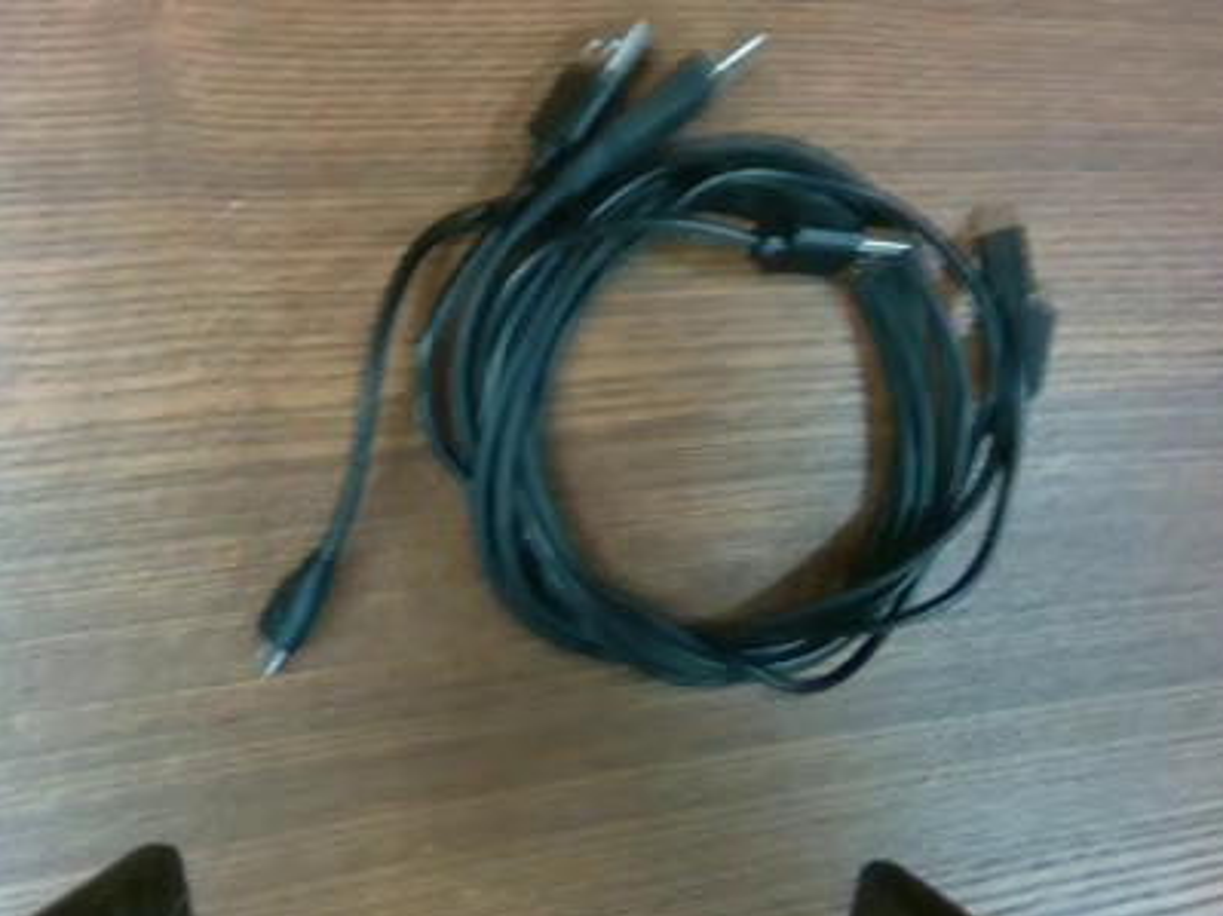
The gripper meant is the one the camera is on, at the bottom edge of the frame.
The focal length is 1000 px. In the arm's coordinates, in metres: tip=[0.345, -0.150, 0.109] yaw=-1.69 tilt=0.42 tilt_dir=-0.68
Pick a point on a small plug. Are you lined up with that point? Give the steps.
Small plug: pixel (295, 608)
Spot straight below the gripper: (393, 652)
Error right in the image ≈ -0.020 m
Error up in the image ≈ 0.011 m
Image right, in the arm's axes = (cos(yaw), sin(yaw)) = (cos(-1.69), sin(-1.69)) = (-0.119, -0.993)
Image up, in the arm's axes = (-sin(yaw), cos(yaw)) = (0.993, -0.119)
Move = error right × image right + error up × image up = -0.020 × (-0.119, -0.993) + 0.011 × (0.993, -0.119) = (0.013, 0.019) m
New position = tip + move = (0.345, -0.150) + (0.013, 0.019) = (0.358, -0.131) m
Length of the move = √(0.013² + 0.019²) = 0.023 m
Lined up (within 0.02 m)? 0.023 ≥ 0.02, so no
